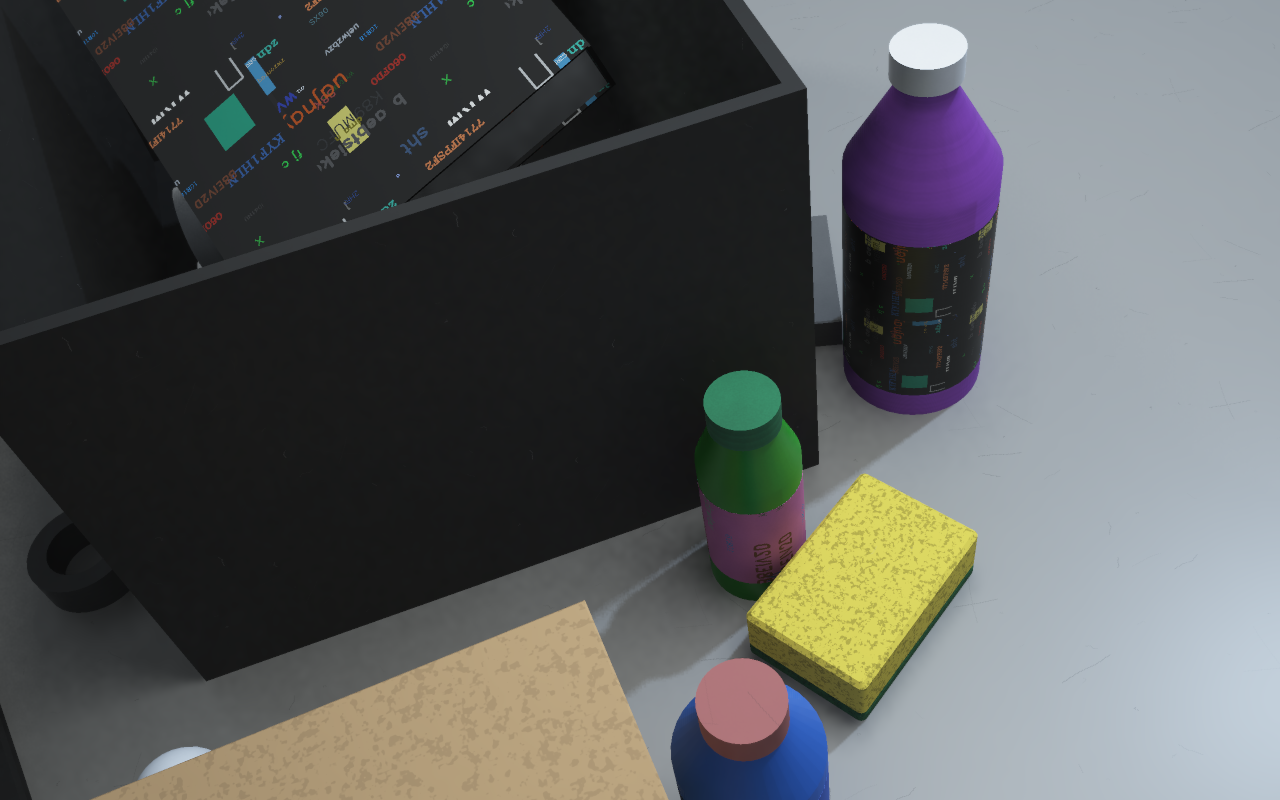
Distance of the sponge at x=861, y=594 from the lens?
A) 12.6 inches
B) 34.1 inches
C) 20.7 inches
C
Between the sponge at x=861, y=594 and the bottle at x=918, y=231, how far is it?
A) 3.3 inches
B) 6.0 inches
B
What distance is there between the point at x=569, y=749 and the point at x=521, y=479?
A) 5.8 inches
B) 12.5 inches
A
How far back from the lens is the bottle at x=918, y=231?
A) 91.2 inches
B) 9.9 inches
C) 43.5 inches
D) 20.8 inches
D
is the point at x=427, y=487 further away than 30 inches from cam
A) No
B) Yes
A
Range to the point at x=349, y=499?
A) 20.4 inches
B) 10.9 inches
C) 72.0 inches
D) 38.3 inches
A
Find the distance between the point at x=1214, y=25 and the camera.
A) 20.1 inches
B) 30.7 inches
B
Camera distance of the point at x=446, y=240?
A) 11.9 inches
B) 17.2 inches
B
